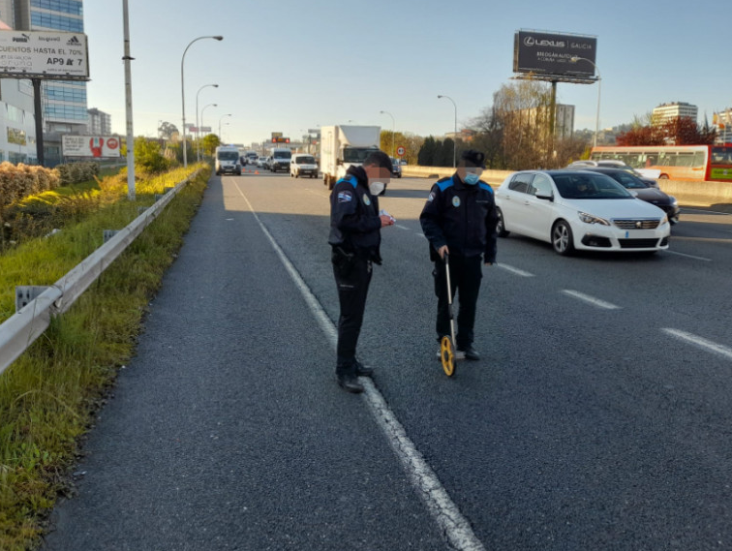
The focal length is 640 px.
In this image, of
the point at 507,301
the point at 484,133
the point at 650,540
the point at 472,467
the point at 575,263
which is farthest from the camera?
the point at 484,133

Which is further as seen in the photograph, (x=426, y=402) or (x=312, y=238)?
(x=312, y=238)

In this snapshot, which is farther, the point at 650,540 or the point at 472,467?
the point at 472,467

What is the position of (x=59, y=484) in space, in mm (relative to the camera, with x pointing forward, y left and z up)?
(3412, 1639, -1118)

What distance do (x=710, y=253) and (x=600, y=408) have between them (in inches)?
372

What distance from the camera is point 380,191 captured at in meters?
4.94

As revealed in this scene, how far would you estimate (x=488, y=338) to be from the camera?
645 cm

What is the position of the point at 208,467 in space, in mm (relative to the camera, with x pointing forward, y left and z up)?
(3681, 904, -1100)

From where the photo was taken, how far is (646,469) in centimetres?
365

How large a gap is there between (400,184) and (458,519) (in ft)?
124

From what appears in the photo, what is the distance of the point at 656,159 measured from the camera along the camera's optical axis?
40113 mm

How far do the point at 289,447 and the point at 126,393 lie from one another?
164cm

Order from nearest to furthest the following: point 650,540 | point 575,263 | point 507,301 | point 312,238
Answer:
point 650,540 < point 507,301 < point 575,263 < point 312,238

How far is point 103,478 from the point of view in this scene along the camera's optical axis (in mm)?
3535

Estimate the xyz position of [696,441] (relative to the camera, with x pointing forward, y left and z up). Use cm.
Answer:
(398, -202, -101)

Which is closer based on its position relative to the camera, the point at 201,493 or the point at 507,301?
the point at 201,493

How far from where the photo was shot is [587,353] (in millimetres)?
5884

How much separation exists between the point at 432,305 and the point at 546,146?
48.0m

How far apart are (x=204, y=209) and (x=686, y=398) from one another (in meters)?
19.8

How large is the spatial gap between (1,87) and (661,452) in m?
90.9

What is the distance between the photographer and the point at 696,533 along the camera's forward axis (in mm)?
2981

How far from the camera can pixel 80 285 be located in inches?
238

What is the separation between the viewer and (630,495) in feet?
11.1
